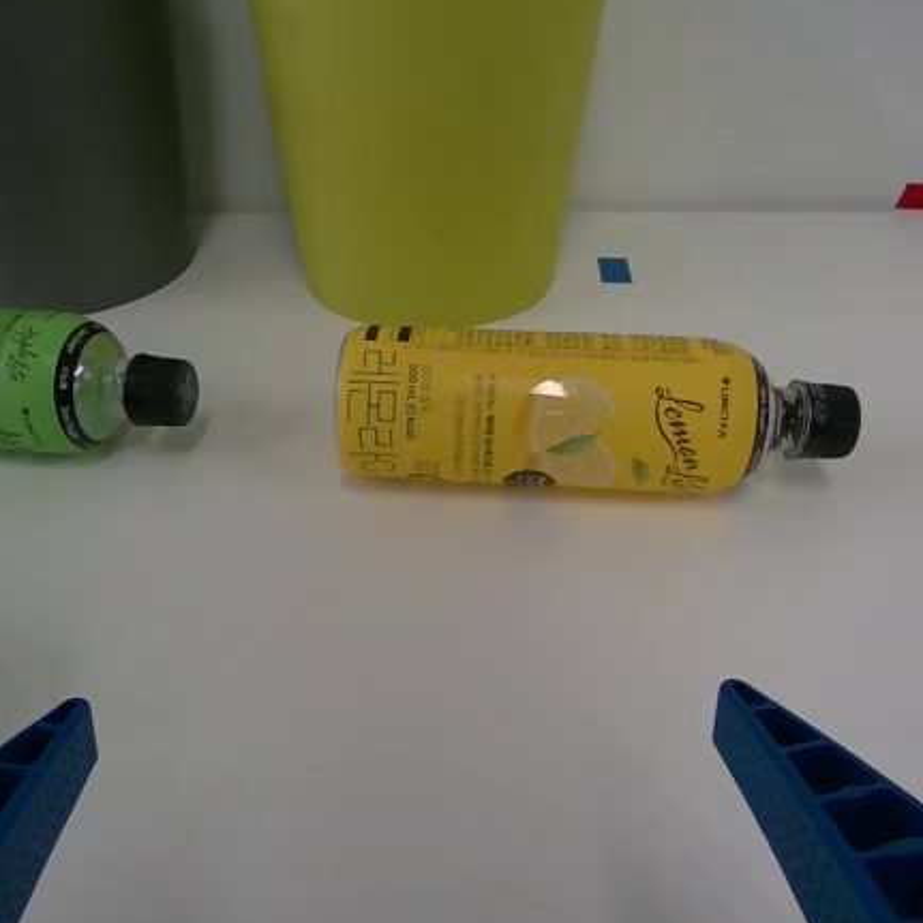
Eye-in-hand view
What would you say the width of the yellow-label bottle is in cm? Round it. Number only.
6
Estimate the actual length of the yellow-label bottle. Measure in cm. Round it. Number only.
21
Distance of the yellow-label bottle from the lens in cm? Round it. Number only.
32
